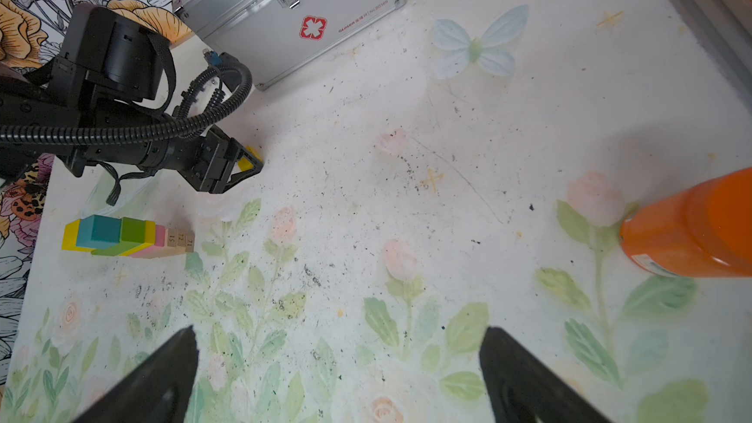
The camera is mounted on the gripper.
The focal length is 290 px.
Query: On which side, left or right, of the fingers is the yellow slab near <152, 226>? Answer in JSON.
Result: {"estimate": "left"}
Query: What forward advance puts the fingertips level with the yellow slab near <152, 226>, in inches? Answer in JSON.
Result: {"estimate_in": 10.7}
